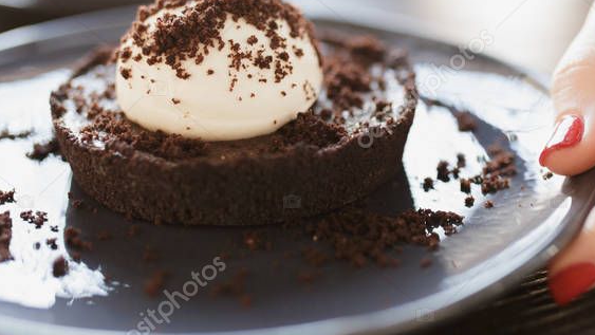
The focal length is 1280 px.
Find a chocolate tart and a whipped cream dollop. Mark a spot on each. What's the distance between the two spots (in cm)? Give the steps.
Chocolate tart: pixel (255, 164), depth ~ 33.9 cm
Whipped cream dollop: pixel (218, 61), depth ~ 36.2 cm
Difference across the image ~ 3.1 cm
Depth difference = 36.2 - 33.9 = 2.3 cm
Straight-line distance = sqrt(difference across the image**2 + depth difference**2) = sqrt(3.1**2 + 2.3**2) = 3.9 cm
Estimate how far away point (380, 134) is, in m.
0.356
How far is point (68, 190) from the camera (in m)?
0.353
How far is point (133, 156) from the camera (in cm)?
34.1
